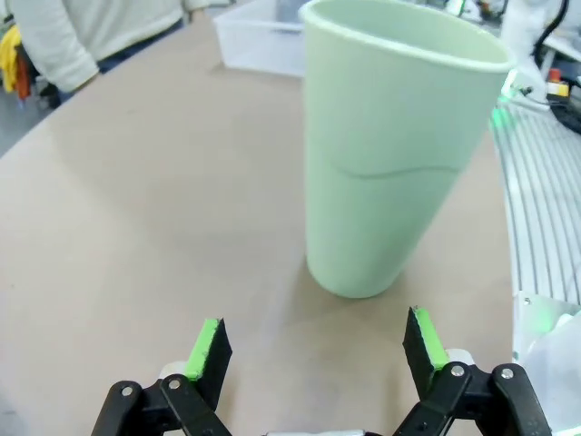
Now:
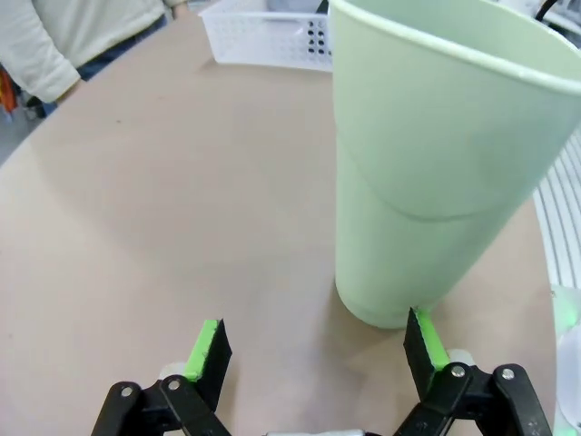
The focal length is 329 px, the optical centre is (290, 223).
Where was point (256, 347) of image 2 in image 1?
[231, 305]
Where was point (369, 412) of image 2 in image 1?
[326, 372]
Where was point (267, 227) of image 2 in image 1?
[253, 207]
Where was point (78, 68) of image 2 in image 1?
[98, 62]
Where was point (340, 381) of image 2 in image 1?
[302, 341]
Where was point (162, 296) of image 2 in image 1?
[154, 258]
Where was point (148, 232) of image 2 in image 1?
[148, 205]
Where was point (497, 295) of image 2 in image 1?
[458, 283]
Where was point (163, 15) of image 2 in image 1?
[181, 19]
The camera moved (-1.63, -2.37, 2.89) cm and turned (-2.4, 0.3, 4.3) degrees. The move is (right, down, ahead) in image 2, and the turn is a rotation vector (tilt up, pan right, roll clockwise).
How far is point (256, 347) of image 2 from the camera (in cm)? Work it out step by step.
Match in image 1: (231, 305)
Lens distortion: too large to triangulate
Depth: about 17.9 cm
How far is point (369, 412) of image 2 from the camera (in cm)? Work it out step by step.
Match in image 1: (326, 372)
Lens distortion: too large to triangulate
Depth: about 15.3 cm
